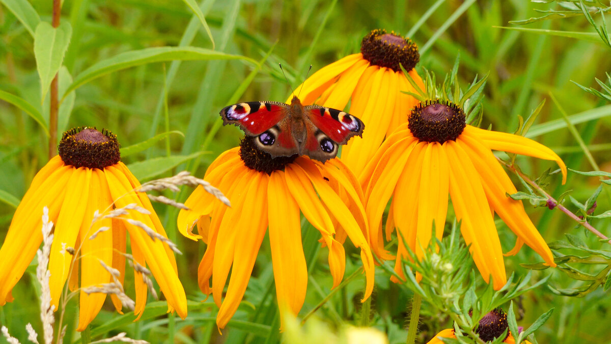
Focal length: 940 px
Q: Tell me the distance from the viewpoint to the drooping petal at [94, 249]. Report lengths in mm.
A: Maybe 307 mm.
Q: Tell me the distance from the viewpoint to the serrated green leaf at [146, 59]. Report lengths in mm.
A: Maybe 380 mm.
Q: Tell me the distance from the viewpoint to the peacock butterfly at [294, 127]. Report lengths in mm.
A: Maybe 338 mm.
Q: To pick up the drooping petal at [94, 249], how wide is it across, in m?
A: About 0.010 m, judging by the image.
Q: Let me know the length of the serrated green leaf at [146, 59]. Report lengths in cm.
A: around 7.8 cm
